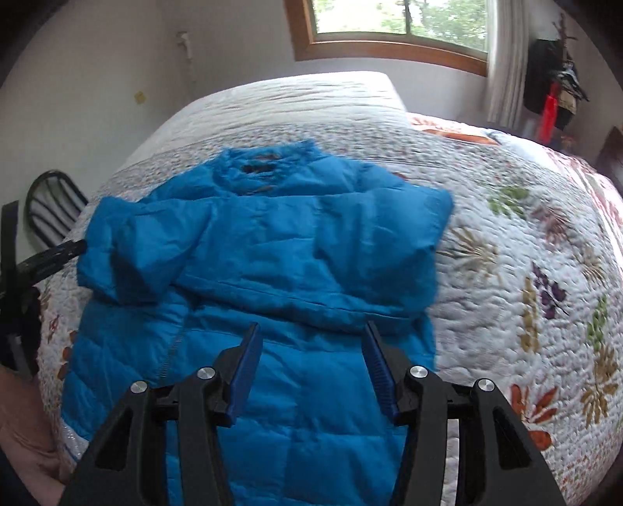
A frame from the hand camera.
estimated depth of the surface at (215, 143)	477mm
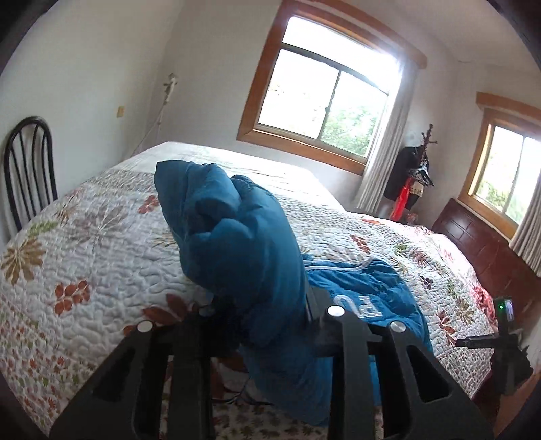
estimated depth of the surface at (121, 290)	238mm
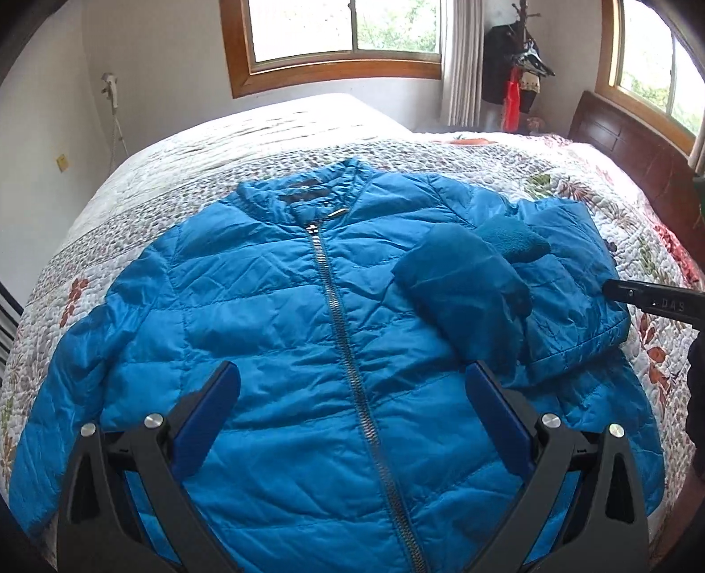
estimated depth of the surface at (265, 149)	504mm
